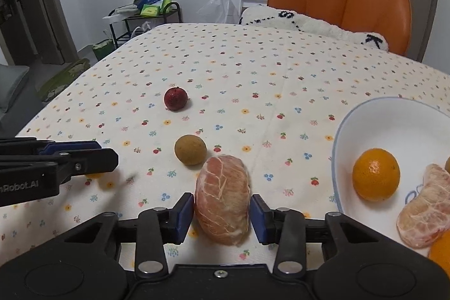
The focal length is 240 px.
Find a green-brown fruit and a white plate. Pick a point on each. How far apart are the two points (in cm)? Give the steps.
Green-brown fruit: at (190, 148), depth: about 18.8 cm
White plate: at (419, 135), depth: about 17.7 cm
Gap across the image: about 22.5 cm
Depth gap = 18.8 - 17.7 = 1.1 cm
Distance = sqrt(gap across the image^2 + depth gap^2) = sqrt(22.5^2 + 1.1^2) = 22.5 cm
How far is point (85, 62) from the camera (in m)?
2.15
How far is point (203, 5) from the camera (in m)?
1.60
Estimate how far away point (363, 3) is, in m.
0.52
